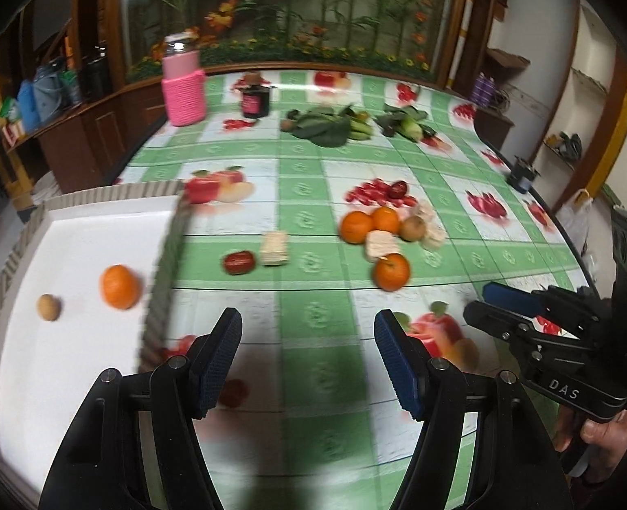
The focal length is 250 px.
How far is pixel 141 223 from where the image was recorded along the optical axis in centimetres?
21.3

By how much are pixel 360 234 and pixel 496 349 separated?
0.570 feet

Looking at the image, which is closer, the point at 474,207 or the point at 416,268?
the point at 416,268

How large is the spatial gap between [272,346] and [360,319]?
0.228 feet

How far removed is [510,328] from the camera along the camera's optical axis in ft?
0.387

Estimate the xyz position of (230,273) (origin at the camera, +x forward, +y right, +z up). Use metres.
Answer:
(0.202, -0.069, -0.016)

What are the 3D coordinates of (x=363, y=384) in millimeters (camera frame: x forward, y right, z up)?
(156, 35, -90)

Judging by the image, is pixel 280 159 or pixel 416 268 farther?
pixel 280 159

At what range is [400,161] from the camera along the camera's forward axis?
357 millimetres

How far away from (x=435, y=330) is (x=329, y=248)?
12.0 centimetres

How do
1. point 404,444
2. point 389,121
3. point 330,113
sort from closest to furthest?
point 404,444
point 330,113
point 389,121

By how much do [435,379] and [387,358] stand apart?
0.095 feet

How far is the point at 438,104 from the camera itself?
0.526 m

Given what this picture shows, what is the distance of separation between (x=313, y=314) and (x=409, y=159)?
31.3cm

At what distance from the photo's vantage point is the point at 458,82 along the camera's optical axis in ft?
3.801

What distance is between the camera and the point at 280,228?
0.240 m

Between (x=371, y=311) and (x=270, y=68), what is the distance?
1.200m

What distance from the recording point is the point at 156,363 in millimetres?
130

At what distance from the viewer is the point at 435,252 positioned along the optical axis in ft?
0.803

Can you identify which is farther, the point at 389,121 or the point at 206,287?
the point at 389,121

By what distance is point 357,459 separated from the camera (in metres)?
0.122

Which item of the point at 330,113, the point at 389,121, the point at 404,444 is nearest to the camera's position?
the point at 404,444

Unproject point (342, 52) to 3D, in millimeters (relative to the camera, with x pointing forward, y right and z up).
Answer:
(980, 158, 1040)
